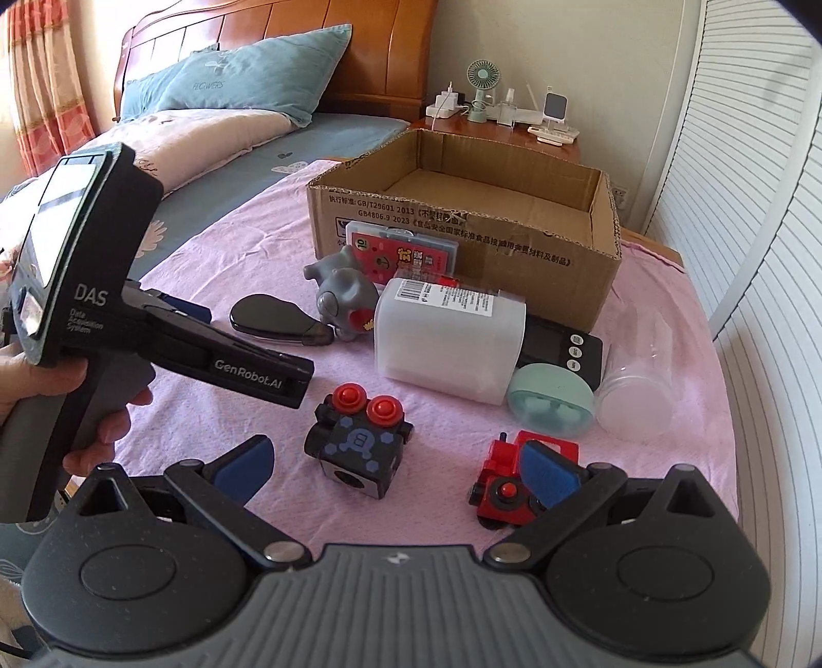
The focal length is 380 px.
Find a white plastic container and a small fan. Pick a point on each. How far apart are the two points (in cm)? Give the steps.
White plastic container: pixel (455, 341), depth ≈ 20.7 cm
Small fan: pixel (483, 75), depth ≈ 90.1 cm
Difference in the image plane ≈ 85.0 cm
Depth difference = 90.1 - 20.7 = 69.4 cm
Distance = √(difference in the image plane² + depth difference²) = √(85.0² + 69.4²) = 109.7 cm
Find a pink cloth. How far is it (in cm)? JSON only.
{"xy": [258, 249], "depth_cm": 35.6}
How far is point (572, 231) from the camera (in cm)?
38.3
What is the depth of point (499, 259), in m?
0.267
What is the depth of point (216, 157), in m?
0.727
